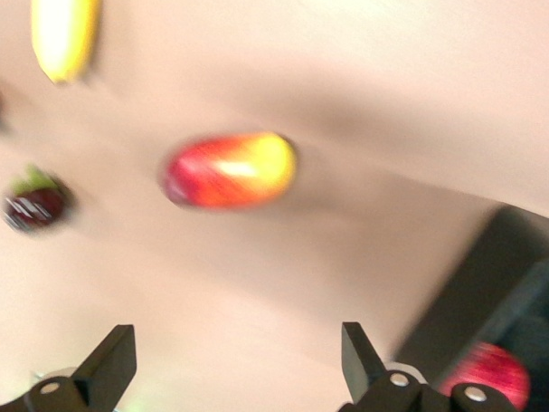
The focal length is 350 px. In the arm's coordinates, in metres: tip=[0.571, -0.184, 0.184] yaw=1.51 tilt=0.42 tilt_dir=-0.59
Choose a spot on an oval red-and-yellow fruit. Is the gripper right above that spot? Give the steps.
Oval red-and-yellow fruit: pixel (230, 169)
Spot straight below the gripper: (295, 177)
Gap right in the image ≈ -0.047 m
Gap up in the image ≈ 0.025 m
Image right, in the arm's axes = (cos(yaw), sin(yaw)) = (cos(1.51), sin(1.51)) = (0.061, 0.998)
Image up, in the arm's axes = (-sin(yaw), cos(yaw)) = (-0.998, 0.061)
Move = gap right · image right + gap up · image up = -0.047 · (0.061, 0.998) + 0.025 · (-0.998, 0.061) = (-0.028, -0.045) m
New position = tip + move = (0.571, -0.184) + (-0.028, -0.045) = (0.543, -0.229) m
Distance to move = √((-0.028)² + (-0.045)²) = 0.053 m
Lined up (within 0.02 m)? 0.053 ≥ 0.02, so no
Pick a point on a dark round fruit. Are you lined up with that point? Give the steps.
Dark round fruit: pixel (33, 205)
Spot straight below the gripper: (295, 177)
Gap right in the image ≈ -0.266 m
Gap up in the image ≈ -0.031 m
Image right, in the arm's axes = (cos(yaw), sin(yaw)) = (cos(1.51), sin(1.51)) = (0.061, 0.998)
Image up, in the arm's axes = (-sin(yaw), cos(yaw)) = (-0.998, 0.061)
Move = gap right · image right + gap up · image up = -0.266 · (0.061, 0.998) + (-0.031) · (-0.998, 0.061) = (0.015, -0.267) m
New position = tip + move = (0.571, -0.184) + (0.015, -0.267) = (0.586, -0.451) m
Distance to move = √(0.015² + (-0.267)²) = 0.267 m
Lined up (within 0.02 m)? 0.267 ≥ 0.02, so no
